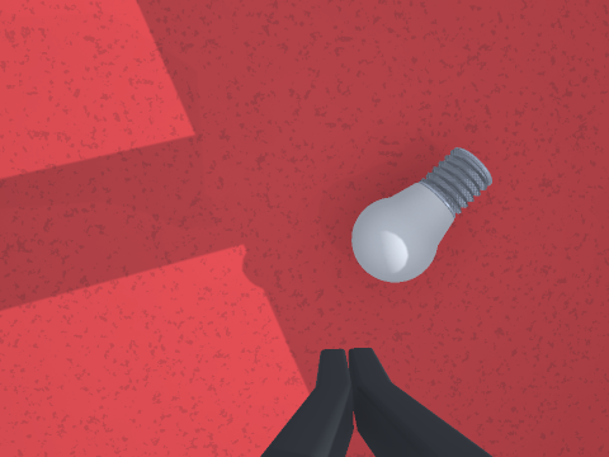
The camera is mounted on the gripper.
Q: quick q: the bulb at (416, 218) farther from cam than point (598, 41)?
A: Nope
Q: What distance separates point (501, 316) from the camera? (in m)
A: 0.249 m
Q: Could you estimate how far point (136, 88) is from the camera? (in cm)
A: 22.1 cm
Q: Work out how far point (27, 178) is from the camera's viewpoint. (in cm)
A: 22.4 cm
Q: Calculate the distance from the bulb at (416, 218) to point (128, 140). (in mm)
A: 147 mm
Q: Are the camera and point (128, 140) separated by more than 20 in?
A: Nope
